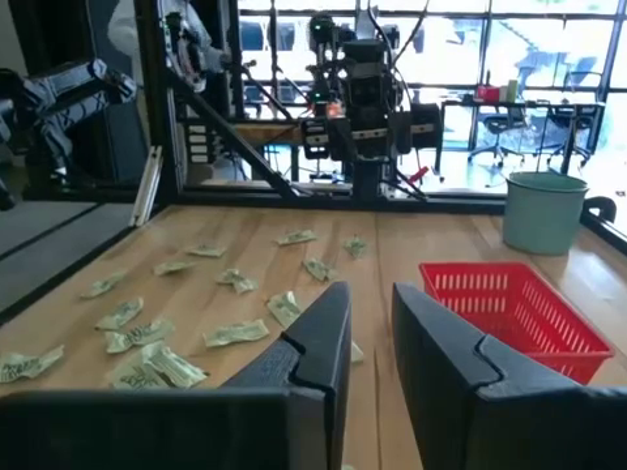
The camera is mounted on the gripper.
<question>Is point [361, 333] more in the foreground than point [157, 110]? Yes or no?</question>
<answer>yes</answer>
<question>Point [481, 136]: more than 500 cm from the lens or not? Yes or no?</question>
<answer>no</answer>
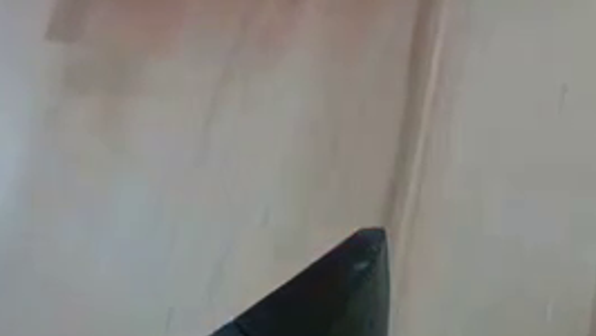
<question>Is point [39, 189] more in the foreground than point [319, 285]? Yes or no?</question>
<answer>no</answer>
<question>Point [339, 117]: more than 40 cm from the lens or not? Yes or no?</question>
<answer>no</answer>
